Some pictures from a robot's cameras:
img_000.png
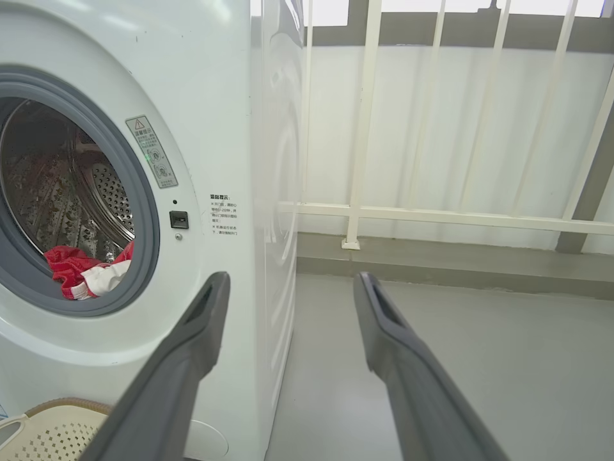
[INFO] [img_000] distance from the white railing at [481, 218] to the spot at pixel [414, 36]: 670 millimetres.
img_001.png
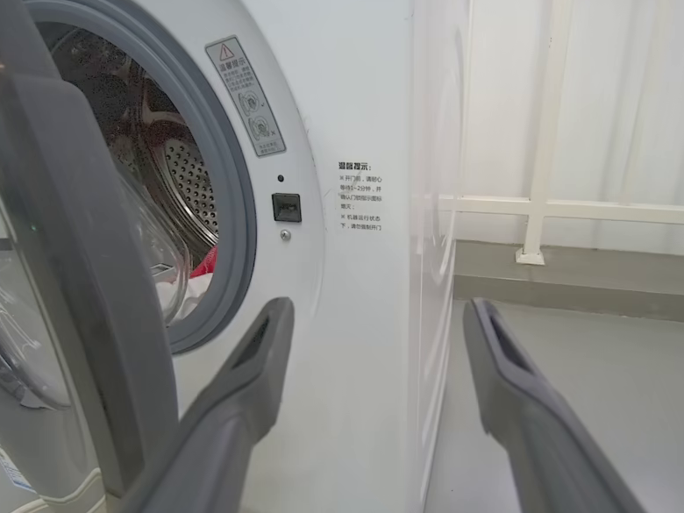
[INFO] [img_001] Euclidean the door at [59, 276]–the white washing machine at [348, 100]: 181 millimetres.
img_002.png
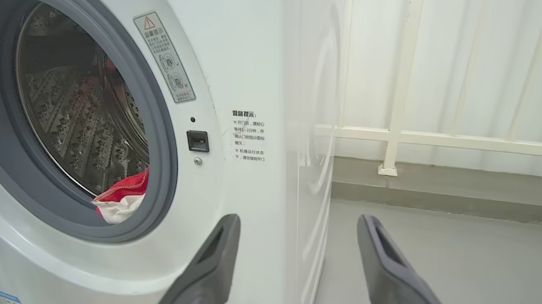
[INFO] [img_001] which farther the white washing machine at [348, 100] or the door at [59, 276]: The white washing machine.
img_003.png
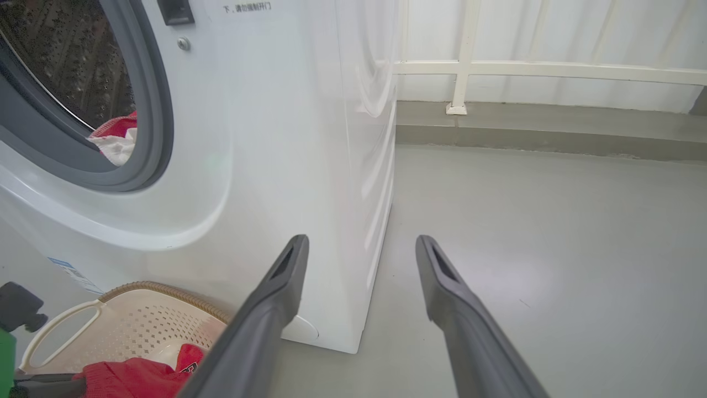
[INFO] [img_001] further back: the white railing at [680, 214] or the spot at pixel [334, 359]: The white railing at [680, 214].
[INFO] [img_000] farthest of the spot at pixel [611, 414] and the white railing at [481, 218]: The white railing at [481, 218].
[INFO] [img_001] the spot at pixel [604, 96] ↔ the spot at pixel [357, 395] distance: 985 millimetres.
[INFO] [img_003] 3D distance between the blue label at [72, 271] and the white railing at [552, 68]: 1288 millimetres.
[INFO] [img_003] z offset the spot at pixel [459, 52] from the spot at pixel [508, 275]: 341 millimetres.
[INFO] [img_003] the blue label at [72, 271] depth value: 472 millimetres.
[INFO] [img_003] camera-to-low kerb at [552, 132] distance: 820 millimetres.
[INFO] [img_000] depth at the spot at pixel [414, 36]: 1030 millimetres.
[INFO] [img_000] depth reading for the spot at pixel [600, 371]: 792 millimetres.
